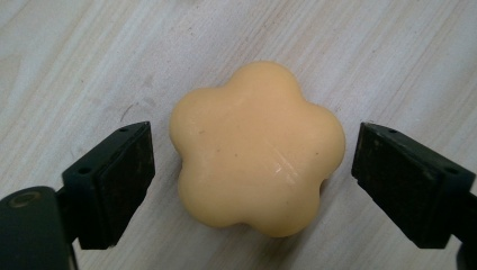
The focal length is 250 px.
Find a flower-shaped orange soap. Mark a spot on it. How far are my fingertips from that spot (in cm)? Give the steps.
Where the fingertips would meet: at (260, 139), depth ≈ 11.2 cm
Flower-shaped orange soap: at (258, 149), depth ≈ 7.7 cm
Forward = object depth - fingertip depth = 7.7 - 11.2 = -3.5 cm
Right of the fingertips ≈ -0.4 cm
Down from the fingertips ≈ 0.2 cm
Distance = √(forward² + right² + down²) = √((-3.5)² + (-0.4)² + 0.2²) = 3.5 cm
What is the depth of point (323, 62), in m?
0.120
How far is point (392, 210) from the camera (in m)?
0.078
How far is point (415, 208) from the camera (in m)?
0.069
